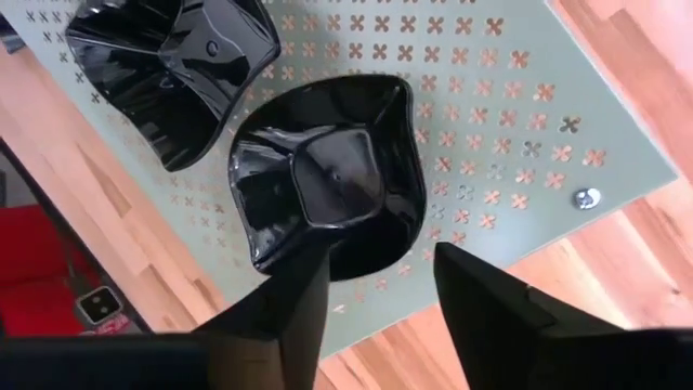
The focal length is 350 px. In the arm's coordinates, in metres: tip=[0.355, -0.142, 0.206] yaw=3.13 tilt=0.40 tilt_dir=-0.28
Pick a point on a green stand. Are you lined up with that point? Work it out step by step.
Green stand: pixel (509, 120)
Going straight down, the gripper lands at: (411, 221)
Error right in the picture ≈ 0.033 m
Error up in the picture ≈ 0.038 m
Picture right, in the arm's axes = (cos(yaw), sin(yaw)) = (cos(3.13), sin(3.13)) = (-1.000, 0.012)
Picture up, in the arm's axes = (-sin(yaw), cos(yaw)) = (-0.012, -1.000)
Move = error right * picture right + error up * picture up = 0.033 * (-1.000, 0.012) + 0.038 * (-0.012, -1.000) = (-0.033, -0.038) m
Target = tip + move = (0.355, -0.142) + (-0.033, -0.038) = (0.322, -0.180) m
Distance to move = sqrt((-0.033)^2 + (-0.038)^2) = 0.050 m
Lined up (within 0.02 m)? 0.050 >= 0.02, so no
